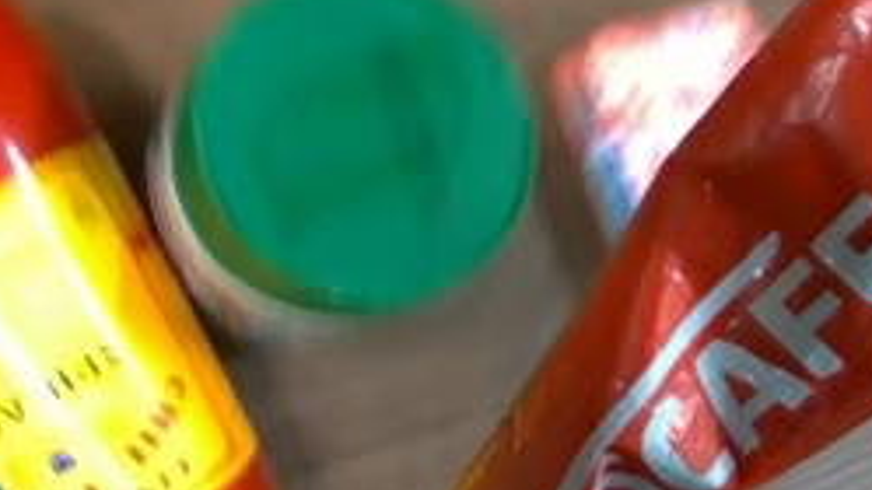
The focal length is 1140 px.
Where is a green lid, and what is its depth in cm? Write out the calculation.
Pixel: (358, 120)
Endpoints: (211, 53), (505, 229)
Apparent size = sqrt((505 - 211)**2 + (229 - 53)**2) = 343 px
Real size ~ 6.3 cm
Depth = focal length * real size / apparent size = 1140 * 6.3 / 343 = 20.9 cm
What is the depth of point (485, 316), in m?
0.30
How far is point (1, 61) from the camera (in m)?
0.21
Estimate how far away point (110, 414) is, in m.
0.21
